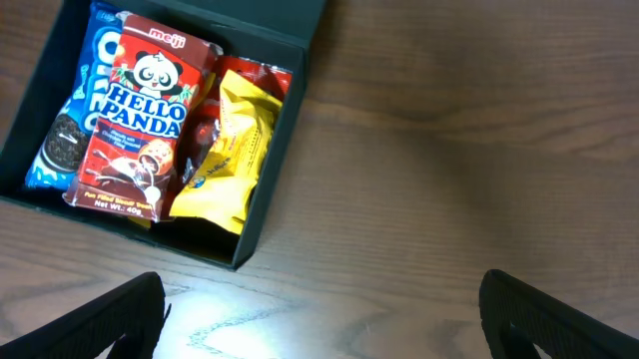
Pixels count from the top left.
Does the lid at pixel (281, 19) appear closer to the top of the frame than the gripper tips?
yes
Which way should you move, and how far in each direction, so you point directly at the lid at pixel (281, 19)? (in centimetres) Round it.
left 3 and up 8
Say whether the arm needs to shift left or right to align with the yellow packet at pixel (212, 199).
left
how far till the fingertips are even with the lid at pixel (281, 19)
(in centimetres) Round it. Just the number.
22
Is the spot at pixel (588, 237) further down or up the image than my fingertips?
up
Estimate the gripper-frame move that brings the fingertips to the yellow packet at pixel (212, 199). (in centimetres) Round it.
left 8, down 4 and forward 14
